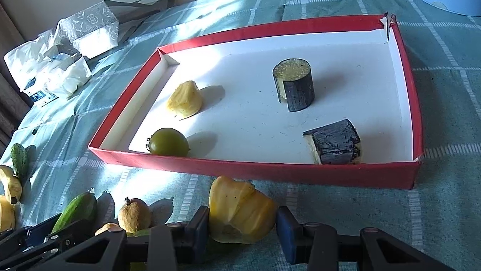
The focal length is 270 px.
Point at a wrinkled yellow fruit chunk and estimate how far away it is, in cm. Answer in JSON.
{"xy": [242, 214], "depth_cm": 12.4}
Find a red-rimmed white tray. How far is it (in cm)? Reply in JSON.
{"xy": [244, 134], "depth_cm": 24.3}
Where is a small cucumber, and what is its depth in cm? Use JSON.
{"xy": [82, 206], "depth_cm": 22.0}
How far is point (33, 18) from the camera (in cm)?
80.7
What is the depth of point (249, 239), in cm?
12.3
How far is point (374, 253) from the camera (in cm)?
6.9
